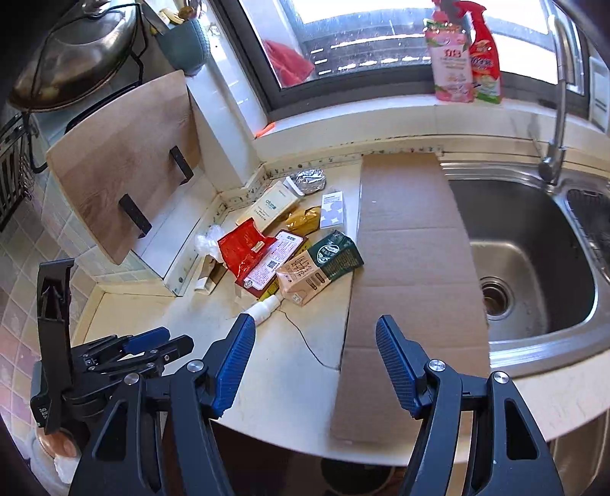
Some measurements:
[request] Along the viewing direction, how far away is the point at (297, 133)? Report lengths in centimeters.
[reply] The point at (297, 133) is at a depth of 51.1 centimeters.
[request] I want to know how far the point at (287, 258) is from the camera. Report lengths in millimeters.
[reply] The point at (287, 258) is at a depth of 352 millimeters.
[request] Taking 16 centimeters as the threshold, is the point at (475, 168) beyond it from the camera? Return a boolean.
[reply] True
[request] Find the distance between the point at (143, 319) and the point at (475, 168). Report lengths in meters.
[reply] The real-world distance between the point at (143, 319) and the point at (475, 168) is approximately 0.787 meters.
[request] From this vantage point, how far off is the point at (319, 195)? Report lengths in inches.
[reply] The point at (319, 195) sits 18.6 inches from the camera.
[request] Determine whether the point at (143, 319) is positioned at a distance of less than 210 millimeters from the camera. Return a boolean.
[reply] False
